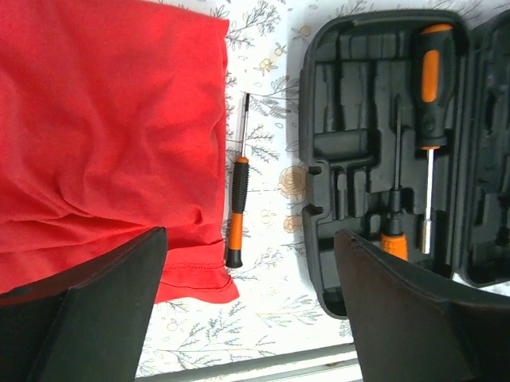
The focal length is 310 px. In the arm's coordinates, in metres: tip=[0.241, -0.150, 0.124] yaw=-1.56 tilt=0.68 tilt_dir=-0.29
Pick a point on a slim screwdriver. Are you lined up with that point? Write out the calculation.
Slim screwdriver: at (237, 210)
Going straight down, the gripper lands at: (223, 192)
Offset right in the image: about 0.014 m
Offset up in the image: about -0.017 m
Image right, in the arm's axes = (cos(yaw), sin(yaw)) = (cos(-1.56), sin(-1.56)) = (0.011, -1.000)
Image up, in the arm's axes = (-sin(yaw), cos(yaw)) = (1.000, 0.011)
Move = offset right * image right + offset up * image up = 0.014 * (0.011, -1.000) + (-0.017) * (1.000, 0.011) = (-0.017, -0.014) m
New position = tip + move = (0.241, -0.150) + (-0.017, -0.014) = (0.224, -0.164) m
Length of the move = sqrt((-0.017)^2 + (-0.014)^2) = 0.022 m
Lined up (within 0.02 m)? 0.022 >= 0.02, so no
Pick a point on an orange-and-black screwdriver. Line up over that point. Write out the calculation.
Orange-and-black screwdriver: at (430, 79)
Going straight down, the gripper lands at: (223, 192)
Offset right in the image: about 0.166 m
Offset up in the image: about 0.087 m
Image right, in the arm's axes = (cos(yaw), sin(yaw)) = (cos(-1.56), sin(-1.56)) = (0.011, -1.000)
Image up, in the arm's axes = (-sin(yaw), cos(yaw)) = (1.000, 0.011)
Move = offset right * image right + offset up * image up = 0.166 * (0.011, -1.000) + 0.087 * (1.000, 0.011) = (0.089, -0.165) m
New position = tip + move = (0.241, -0.150) + (0.089, -0.165) = (0.330, -0.315) m
Length of the move = sqrt(0.089^2 + (-0.165)^2) = 0.187 m
Lined up already (within 0.02 m)? 0.187 >= 0.02, so no
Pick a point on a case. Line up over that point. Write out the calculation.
Case: at (351, 119)
Going straight down, the gripper lands at: (223, 192)
Offset right in the image: about 0.102 m
Offset up in the image: about 0.056 m
Image right, in the arm's axes = (cos(yaw), sin(yaw)) = (cos(-1.56), sin(-1.56)) = (0.011, -1.000)
Image up, in the arm's axes = (-sin(yaw), cos(yaw)) = (1.000, 0.011)
Move = offset right * image right + offset up * image up = 0.102 * (0.011, -1.000) + 0.056 * (1.000, 0.011) = (0.057, -0.101) m
New position = tip + move = (0.241, -0.150) + (0.057, -0.101) = (0.298, -0.251) m
Length of the move = sqrt(0.057^2 + (-0.101)^2) = 0.116 m
Lined up already (within 0.02 m)? 0.116 >= 0.02, so no
